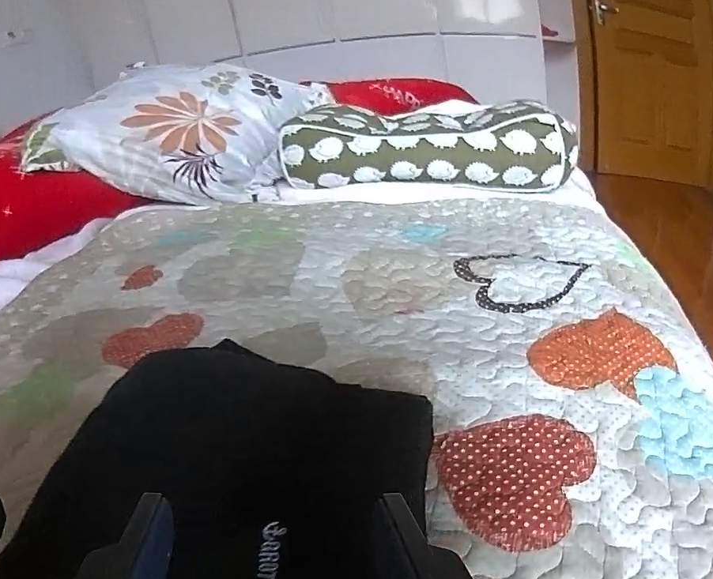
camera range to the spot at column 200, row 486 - 20.0cm.
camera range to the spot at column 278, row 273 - 45.7cm.
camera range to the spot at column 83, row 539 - 17.1cm.
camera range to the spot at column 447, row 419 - 27.2cm.
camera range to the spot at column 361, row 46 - 191.7cm.
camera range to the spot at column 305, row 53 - 196.0cm.
